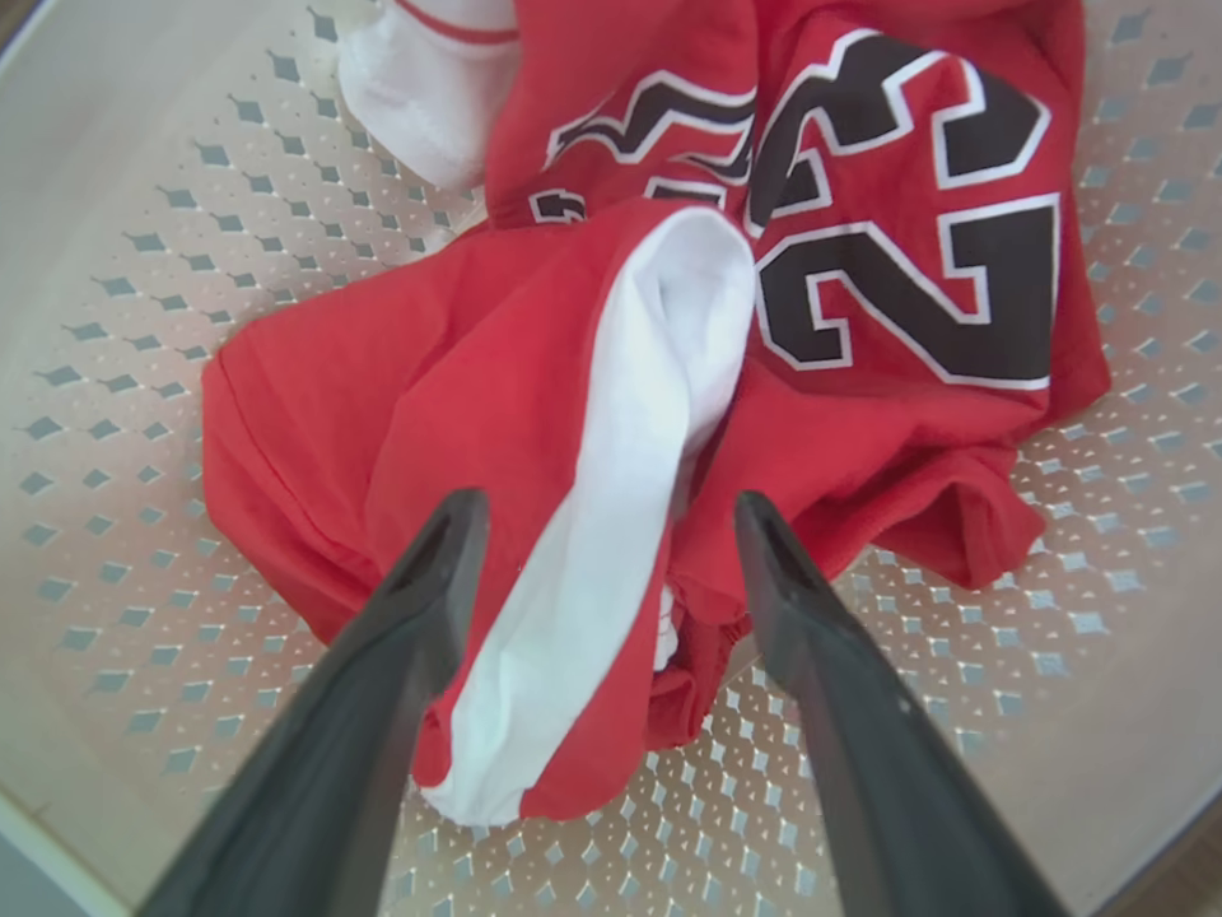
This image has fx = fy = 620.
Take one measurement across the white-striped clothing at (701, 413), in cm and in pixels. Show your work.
True size ≈ 24.4 cm
Edges: (203, 413), (1078, 413)
Apparent size = 1078 - 203 = 875 px
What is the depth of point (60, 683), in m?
0.133
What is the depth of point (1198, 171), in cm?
13.1
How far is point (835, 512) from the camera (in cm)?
14.5
